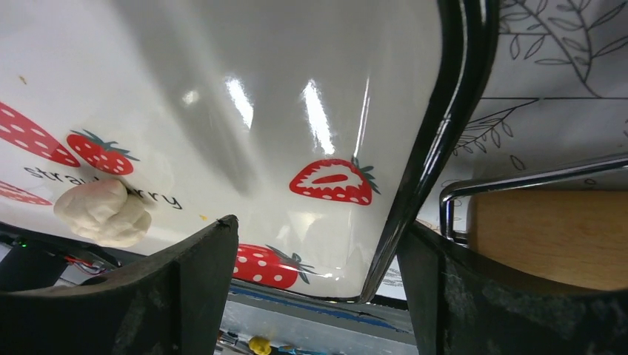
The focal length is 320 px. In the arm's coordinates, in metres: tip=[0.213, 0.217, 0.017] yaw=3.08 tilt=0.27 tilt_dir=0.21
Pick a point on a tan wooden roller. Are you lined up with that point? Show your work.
Tan wooden roller: pixel (552, 233)
Spot straight below the gripper: (321, 201)
Offset right in the image ≈ 0.076 m
Offset up in the image ≈ 0.046 m, after correcting for the viewing angle (in raw pixels, the point is below the landing spot)
Image right, in the arm's axes = (cos(yaw), sin(yaw)) = (cos(3.08), sin(3.08)) = (-0.998, 0.062)
Image up, in the arm's axes = (-sin(yaw), cos(yaw)) = (-0.062, -0.998)
Move = offset right × image right + offset up × image up = 0.076 × (-0.998, 0.062) + 0.046 × (-0.062, -0.998) = (-0.079, -0.041) m
New position = tip + move = (0.213, 0.217) + (-0.079, -0.041) = (0.134, 0.176) m
Distance to move = √((-0.079)² + (-0.041)²) = 0.089 m
Lined up (within 0.02 m)? 0.089 ≥ 0.02, so no
